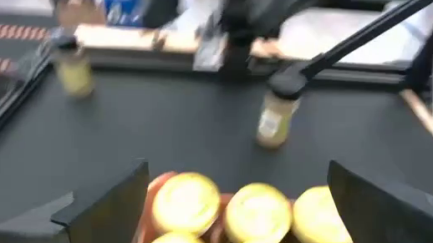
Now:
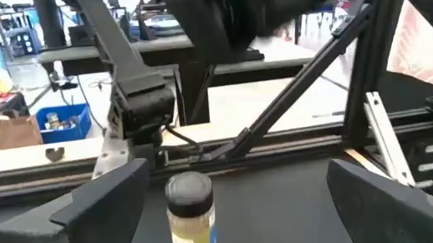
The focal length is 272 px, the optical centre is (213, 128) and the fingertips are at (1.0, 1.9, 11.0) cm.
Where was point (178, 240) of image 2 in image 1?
[268, 115]
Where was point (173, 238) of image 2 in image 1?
[262, 115]
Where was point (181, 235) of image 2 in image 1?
[272, 112]
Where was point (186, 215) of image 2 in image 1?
[282, 100]
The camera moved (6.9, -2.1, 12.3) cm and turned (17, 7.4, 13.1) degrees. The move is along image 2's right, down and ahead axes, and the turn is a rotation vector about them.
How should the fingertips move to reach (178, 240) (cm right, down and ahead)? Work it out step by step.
Match in image 1: (268, 115)
Lens distortion: small
With the camera's turn undone = (268, 115) rotated by (-17, -7.4, -13.1) degrees = (238, 188)
Disparity in x = 238 - 178 = 60 px
Pixels from centre = 238 - 213 = 25 px
Depth = (focal length * move right - pixels from centre * move ahead) / disparity = (272 * 6.9 - 25 * 12.3) / 60 = (1876.8 - 307.5) / 60 = 1569.3 / 60 = 26.2 cm
Right of the camera = (x - centre x) * depth / focal length = (178 - 213) * 26.2 / 272 = -3.4 cm
Down from the camera = (y - centre y) * depth / focal length = (240 - 128) * 26.2 / 272 = 10.8 cm
Offset = (right, down, depth) - fingertips = (-3.4, 10.8, 26.2) - (1.0, 1.9, 11.0) = (-4.4, 8.9, 15.2) cm
Would closing now pinch that exact spot? no
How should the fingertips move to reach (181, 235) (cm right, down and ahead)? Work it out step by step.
Match in image 1: (272, 112)
Lens distortion: small
With the camera's turn undone = (272, 112) rotated by (-17, -7.4, -13.1) degrees = (241, 184)
Disparity in x = 241 - 181 = 60 px
Pixels from centre = 241 - 213 = 28 px
Depth = (focal length * move right - pixels from centre * move ahead) / disparity = (272 * 6.9 - 28 * 12.3) / 60 = (1876.8 - 344.4) / 60 = 1532.4 / 60 = 25.5 cm
Right of the camera = (x - centre x) * depth / focal length = (181 - 213) * 25.5 / 272 = -3.0 cm
Down from the camera = (y - centre y) * depth / focal length = (235 - 128) * 25.5 / 272 = 10.0 cm
Offset = (right, down, depth) - fingertips = (-3.0, 10.0, 25.5) - (1.0, 1.9, 11.0) = (-4.0, 8.1, 14.5) cm
Would closing now pinch that exact spot? no
